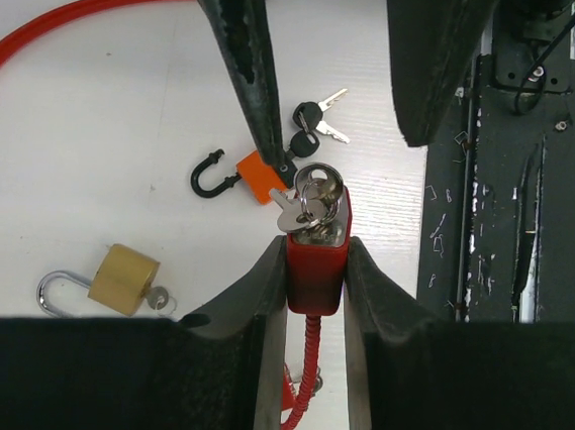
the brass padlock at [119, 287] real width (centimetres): 4
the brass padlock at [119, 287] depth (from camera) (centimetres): 31
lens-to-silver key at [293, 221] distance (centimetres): 11
